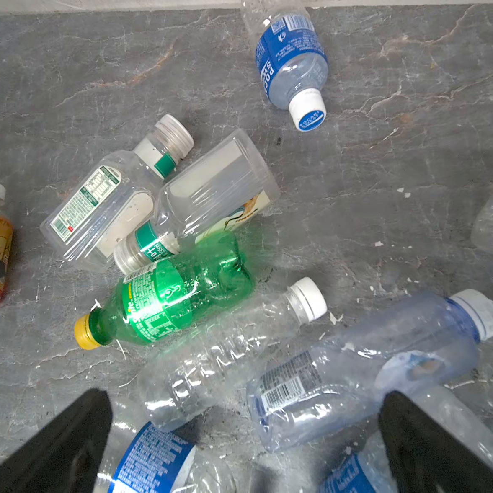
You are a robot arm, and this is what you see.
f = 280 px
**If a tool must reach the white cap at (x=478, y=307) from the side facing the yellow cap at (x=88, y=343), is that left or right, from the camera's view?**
left

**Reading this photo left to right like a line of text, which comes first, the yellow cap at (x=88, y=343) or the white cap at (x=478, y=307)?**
the yellow cap

